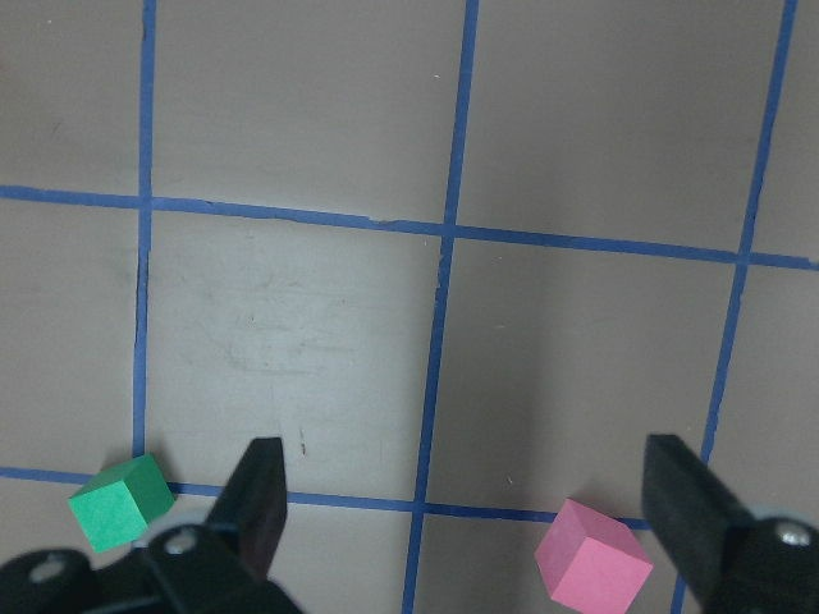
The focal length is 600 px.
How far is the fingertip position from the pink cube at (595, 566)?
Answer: I estimate 36.6 centimeters.
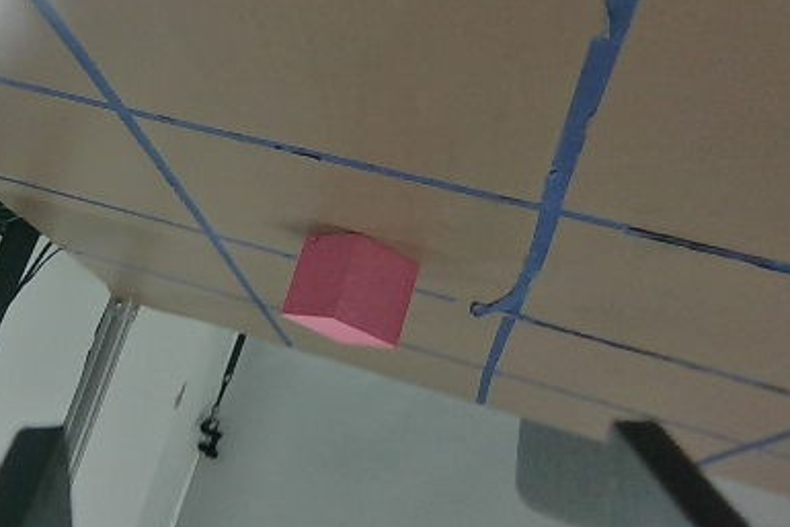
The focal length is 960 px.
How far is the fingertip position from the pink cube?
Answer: I estimate 44.6 centimeters.
